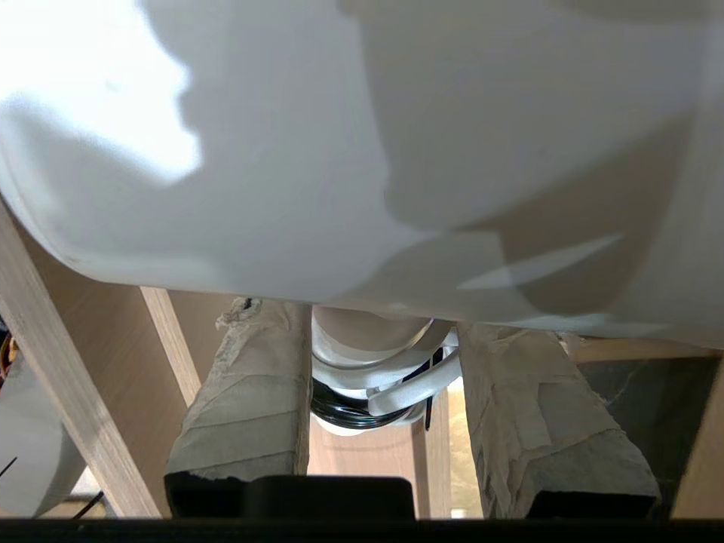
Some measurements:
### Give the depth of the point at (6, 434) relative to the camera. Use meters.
about 0.59 m

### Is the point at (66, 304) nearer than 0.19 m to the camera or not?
no

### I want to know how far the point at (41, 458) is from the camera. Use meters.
about 0.60 m

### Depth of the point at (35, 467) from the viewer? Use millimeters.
about 606 mm

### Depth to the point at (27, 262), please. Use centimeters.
about 24 cm

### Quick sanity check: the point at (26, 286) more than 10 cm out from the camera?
yes

